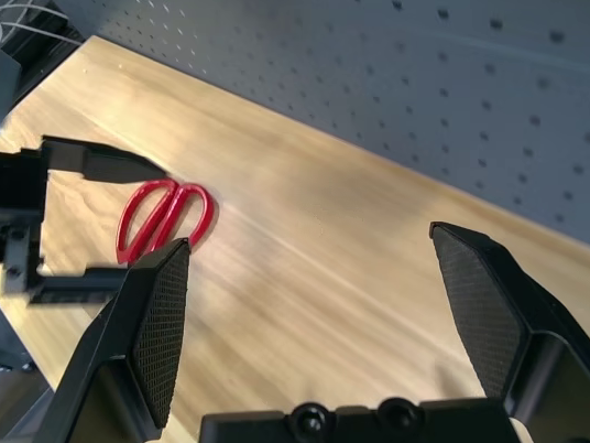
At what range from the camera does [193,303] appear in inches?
12.92

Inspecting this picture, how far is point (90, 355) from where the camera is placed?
0.080 meters

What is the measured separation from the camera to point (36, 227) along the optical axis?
0.781 ft

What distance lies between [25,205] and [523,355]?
0.247 m

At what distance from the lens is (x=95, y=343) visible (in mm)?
82

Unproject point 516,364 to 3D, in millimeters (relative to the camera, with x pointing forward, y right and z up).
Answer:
(84, 43, -28)

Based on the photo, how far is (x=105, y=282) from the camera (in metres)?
0.259

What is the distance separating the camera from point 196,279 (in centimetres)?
33.8

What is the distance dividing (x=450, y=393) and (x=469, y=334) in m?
0.167

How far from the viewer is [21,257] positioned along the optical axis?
23.4 centimetres

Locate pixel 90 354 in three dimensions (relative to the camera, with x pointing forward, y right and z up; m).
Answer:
(0.080, -0.038, -0.025)

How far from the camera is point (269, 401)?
0.901ft

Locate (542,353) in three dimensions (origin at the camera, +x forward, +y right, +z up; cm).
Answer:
(8.1, 4.6, -2.5)

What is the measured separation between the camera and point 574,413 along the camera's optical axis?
0.075m

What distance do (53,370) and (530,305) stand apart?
0.356 m
